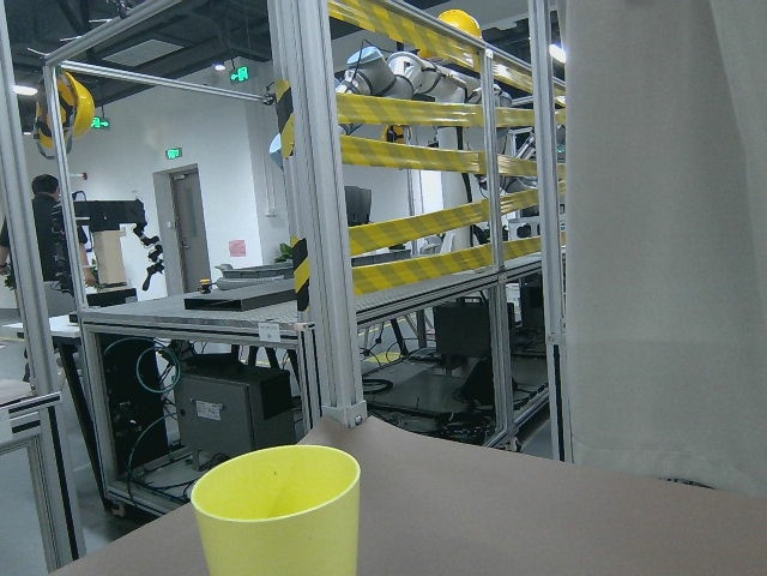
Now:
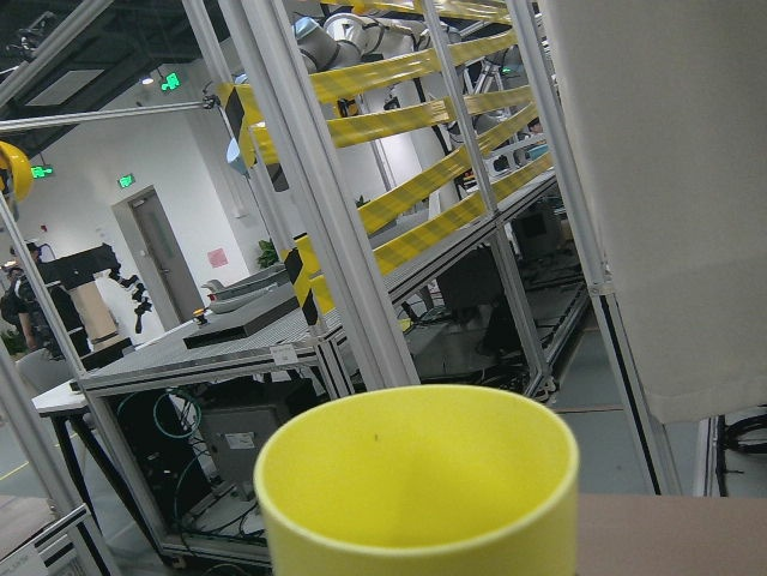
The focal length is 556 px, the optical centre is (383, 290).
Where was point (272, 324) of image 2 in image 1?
[267, 306]
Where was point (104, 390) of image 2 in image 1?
[99, 327]
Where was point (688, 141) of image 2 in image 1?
[656, 227]
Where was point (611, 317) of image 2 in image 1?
[560, 367]
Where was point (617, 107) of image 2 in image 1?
[604, 184]
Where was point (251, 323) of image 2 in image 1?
[248, 300]
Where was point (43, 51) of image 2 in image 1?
[136, 12]
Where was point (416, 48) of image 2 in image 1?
[466, 101]
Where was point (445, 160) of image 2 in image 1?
[465, 206]
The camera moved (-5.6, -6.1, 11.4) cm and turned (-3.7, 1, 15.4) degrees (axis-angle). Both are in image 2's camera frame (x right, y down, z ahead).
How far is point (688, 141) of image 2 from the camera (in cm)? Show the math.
Same point in image 1: (656, 227)
Lens distortion: small
Without the rotation = (656, 227) rotated by (3.7, -1, -15.4) degrees = (616, 122)
Disparity in x = 616 - 688 = -72 px
Pixels from centre = 616 - 383 = 233 px
Depth = (focal length * move right - pixels from centre * move ahead) / disparity = (556 * (-5.6) - 233 * 11.4) / (-72) = (-3113.6 - 2656.2) / (-72) = -5769.8 / (-72) = 80.1 cm
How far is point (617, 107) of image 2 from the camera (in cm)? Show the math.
Same point in image 1: (604, 184)
Lens distortion: small
Without the rotation = (604, 184) rotated by (3.7, -1, -15.4) degrees = (556, 93)
Disparity in x = 556 - 617 = -61 px
Pixels from centre = 556 - 383 = 173 px
Depth = (focal length * move right - pixels from centre * move ahead) / disparity = (556 * (-5.6) - 173 * 11.4) / (-61) = (-3113.6 - 1972.2) / (-61) = -5085.8 / (-61) = 83.4 cm
